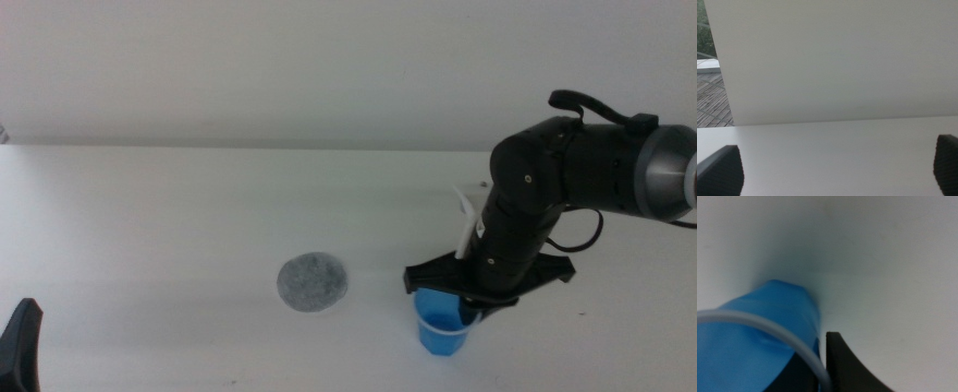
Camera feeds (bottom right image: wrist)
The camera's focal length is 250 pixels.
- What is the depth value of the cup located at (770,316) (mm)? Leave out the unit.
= 149
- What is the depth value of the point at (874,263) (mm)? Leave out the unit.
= 152
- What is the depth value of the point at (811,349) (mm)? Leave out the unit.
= 98
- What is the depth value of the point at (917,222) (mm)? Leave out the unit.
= 145
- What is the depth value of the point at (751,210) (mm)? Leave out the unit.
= 138
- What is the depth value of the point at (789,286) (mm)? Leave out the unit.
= 154
